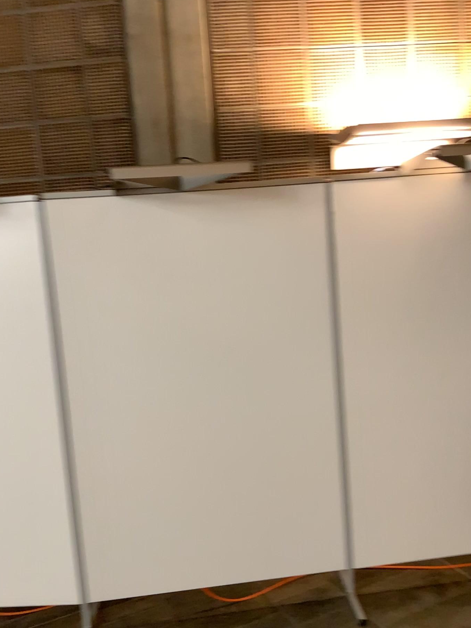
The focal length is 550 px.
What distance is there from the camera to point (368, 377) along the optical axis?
254 cm

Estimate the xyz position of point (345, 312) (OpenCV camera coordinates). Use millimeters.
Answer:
(495, -7, 2495)

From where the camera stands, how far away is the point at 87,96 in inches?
102

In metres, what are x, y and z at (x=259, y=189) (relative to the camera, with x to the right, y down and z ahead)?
(0.10, -0.54, 2.40)

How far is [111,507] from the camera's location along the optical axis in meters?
2.48

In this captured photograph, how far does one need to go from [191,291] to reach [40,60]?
1.32 meters

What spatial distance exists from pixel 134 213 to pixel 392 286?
1188 millimetres

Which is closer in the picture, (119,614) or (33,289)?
(33,289)

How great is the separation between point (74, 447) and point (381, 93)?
2.19 m

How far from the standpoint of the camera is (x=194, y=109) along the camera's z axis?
2.57 metres

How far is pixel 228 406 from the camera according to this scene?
249cm

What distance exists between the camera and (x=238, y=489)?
2.53m

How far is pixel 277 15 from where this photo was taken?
257 cm

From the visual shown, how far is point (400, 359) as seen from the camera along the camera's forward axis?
8.34 ft

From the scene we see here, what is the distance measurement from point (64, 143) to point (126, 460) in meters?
1.51

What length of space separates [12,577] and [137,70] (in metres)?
2.41

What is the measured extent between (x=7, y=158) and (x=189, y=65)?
97 cm

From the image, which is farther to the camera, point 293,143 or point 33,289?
point 293,143

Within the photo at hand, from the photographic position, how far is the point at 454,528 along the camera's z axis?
2.65 m

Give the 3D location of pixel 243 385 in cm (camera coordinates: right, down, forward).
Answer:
(4, 32, 248)

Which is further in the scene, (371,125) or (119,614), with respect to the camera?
(119,614)
